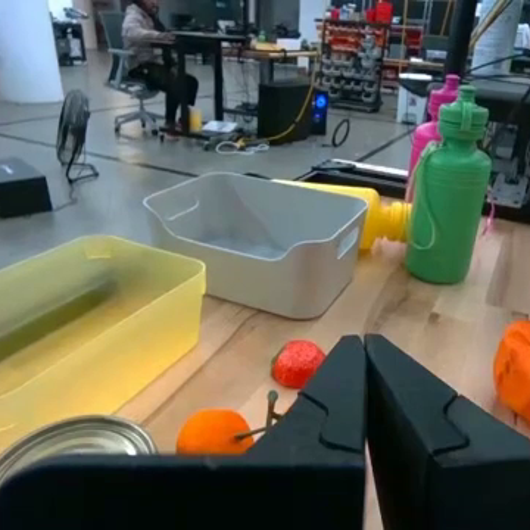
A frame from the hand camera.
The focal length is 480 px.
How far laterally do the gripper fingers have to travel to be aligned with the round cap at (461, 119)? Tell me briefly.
Best guess: 12.0 cm right.
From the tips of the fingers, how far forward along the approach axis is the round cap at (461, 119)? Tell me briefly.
Approximately 36.8 cm.
